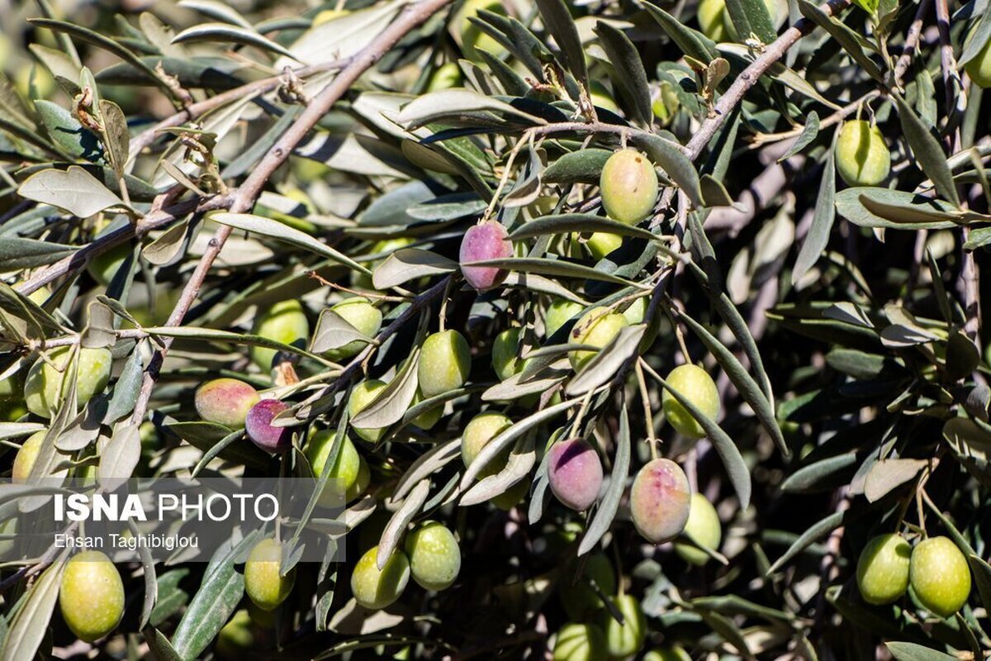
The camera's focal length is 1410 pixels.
Input: What does the olive stem seen at [646, 408] measure lengthwise? Reply in plain English.
Output: In the real world, the longest dimension of the olive stem seen at [646, 408] is about 0.026 metres.
Input: The purple olive seen at [575, 473] — how wide is it in reality? Reply in plain English.
Output: The physical width of the purple olive seen at [575, 473] comes out to 0.014 metres.
Input: What is the true length of the olive fruit cluster seen at [916, 572], not its size in pixels? Reply in plain English.
Output: At its longest, the olive fruit cluster seen at [916, 572] measures roughly 0.034 metres.
Input: Of the olive fruit cluster seen at [916, 572] and the purple olive seen at [575, 473], which is a longer way from the camera? Reply in plain English.
Output: Looking at the olive fruit cluster seen at [916, 572] and the purple olive seen at [575, 473], the one further back is the olive fruit cluster.
